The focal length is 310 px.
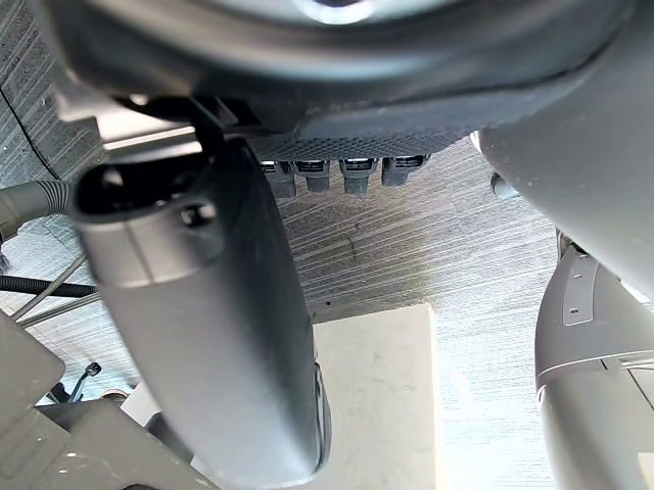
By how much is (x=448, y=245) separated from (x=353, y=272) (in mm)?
259

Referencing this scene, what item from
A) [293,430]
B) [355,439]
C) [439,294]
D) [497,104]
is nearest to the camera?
[497,104]

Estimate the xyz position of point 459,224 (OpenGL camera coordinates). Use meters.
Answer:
(0.292, 0.054, -0.722)

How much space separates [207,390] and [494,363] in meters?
1.052

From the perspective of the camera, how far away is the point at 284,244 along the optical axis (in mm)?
82

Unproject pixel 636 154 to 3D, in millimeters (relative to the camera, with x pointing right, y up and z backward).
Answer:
(62, 19, -63)

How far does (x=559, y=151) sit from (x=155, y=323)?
9.6 centimetres

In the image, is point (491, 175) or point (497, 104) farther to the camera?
point (491, 175)

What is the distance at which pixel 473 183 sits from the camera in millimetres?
665

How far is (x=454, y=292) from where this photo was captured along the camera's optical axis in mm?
827

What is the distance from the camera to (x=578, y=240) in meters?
0.082

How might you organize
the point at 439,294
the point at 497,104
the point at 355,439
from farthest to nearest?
the point at 439,294 → the point at 355,439 → the point at 497,104

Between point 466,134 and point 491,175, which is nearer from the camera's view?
point 466,134

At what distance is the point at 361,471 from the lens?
0.569 metres

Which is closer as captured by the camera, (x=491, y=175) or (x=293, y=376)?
(x=293, y=376)

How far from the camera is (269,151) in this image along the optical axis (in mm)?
84

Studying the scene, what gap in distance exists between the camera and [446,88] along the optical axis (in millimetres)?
57

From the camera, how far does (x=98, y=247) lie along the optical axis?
0.048 m

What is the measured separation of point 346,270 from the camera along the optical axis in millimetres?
861

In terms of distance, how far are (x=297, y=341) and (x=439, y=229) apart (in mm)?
708

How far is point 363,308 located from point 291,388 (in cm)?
86.1

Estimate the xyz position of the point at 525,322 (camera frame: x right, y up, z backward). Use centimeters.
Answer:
(51.2, -20.0, -82.8)
